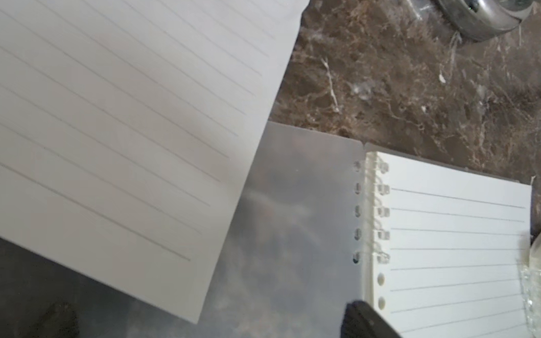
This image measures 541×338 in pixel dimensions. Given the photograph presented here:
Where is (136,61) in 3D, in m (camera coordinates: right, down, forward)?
(-0.045, -0.034, 0.107)

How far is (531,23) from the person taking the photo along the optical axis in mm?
343

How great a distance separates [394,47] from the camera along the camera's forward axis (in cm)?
20.5

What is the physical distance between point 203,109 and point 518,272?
0.264 meters

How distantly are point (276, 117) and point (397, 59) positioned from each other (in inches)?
3.89

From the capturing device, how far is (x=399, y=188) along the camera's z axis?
199 millimetres

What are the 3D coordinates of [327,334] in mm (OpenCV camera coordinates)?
(22, 65, 162)

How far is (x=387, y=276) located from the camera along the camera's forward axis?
0.188 m

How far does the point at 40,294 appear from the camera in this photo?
3.52 inches

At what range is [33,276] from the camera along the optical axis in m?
0.088

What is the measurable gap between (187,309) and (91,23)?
9.5 cm

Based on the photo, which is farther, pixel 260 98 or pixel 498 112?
pixel 498 112

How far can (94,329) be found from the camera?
0.099 meters

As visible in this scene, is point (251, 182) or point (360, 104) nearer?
point (251, 182)

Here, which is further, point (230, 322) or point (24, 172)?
point (230, 322)

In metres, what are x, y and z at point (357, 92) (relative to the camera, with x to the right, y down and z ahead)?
(0.042, -0.038, 0.183)

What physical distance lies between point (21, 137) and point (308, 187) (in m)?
0.113

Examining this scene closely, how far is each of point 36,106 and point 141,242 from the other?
0.167 ft

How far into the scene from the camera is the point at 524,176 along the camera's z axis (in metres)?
0.306

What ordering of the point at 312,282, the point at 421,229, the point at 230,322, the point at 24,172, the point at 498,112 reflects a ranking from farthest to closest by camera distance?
1. the point at 498,112
2. the point at 421,229
3. the point at 312,282
4. the point at 230,322
5. the point at 24,172

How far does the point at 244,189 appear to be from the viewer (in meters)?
0.135

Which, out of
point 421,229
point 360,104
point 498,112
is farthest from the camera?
point 498,112

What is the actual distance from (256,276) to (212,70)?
7.6 cm
